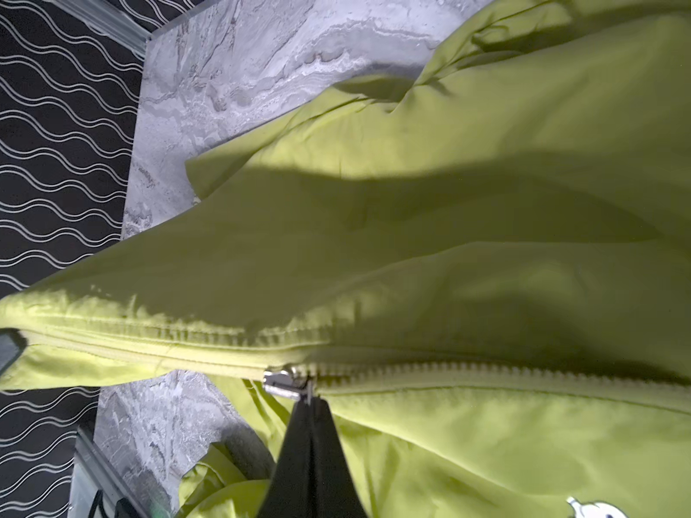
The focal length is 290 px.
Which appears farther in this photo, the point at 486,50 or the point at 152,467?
the point at 152,467

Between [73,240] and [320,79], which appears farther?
[73,240]

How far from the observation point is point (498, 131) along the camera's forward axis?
17.1 centimetres

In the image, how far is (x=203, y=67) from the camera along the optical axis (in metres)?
0.40

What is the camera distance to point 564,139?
0.540 ft

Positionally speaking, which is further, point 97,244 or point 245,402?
point 97,244

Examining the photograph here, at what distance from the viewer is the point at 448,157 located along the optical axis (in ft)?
0.60

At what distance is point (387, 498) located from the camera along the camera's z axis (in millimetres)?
202

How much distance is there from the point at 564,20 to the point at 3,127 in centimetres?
69.5

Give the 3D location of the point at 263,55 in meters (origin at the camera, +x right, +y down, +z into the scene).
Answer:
(-0.102, -0.233, 0.339)

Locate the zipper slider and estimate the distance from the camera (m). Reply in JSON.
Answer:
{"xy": [285, 383], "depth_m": 0.096}

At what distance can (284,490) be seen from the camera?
6.1cm

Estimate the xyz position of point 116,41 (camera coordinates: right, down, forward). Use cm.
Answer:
(-44.1, -39.5, 49.9)

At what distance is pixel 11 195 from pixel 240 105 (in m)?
0.41

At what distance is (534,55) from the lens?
16.2cm

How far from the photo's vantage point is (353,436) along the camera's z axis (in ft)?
0.69

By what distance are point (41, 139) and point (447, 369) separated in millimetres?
673
